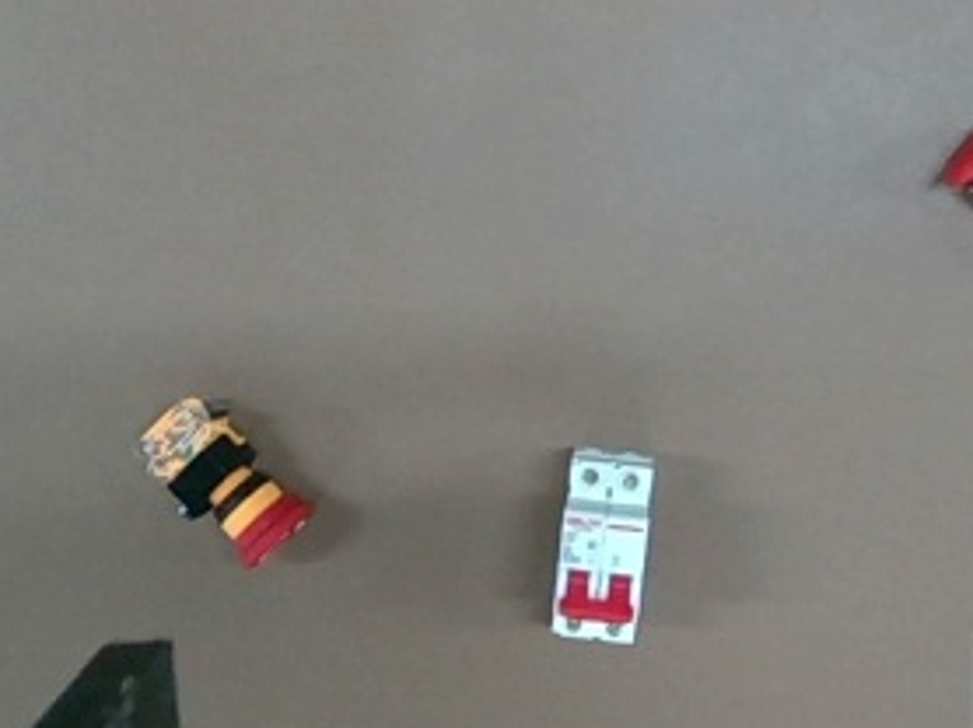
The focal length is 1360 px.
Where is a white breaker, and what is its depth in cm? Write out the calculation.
Pixel: (610, 547)
Edges: (591, 642), (615, 451)
Size in the image = √((615 - 591)² + (642 - 451)²) = 193 px
Actual size ≈ 7.9 cm
Distance = focal length · actual size / size in the image = 1360 · 7.9 / 193 = 55.7 cm
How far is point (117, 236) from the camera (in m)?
0.62
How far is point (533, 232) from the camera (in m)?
0.63
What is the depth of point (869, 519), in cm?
62.6
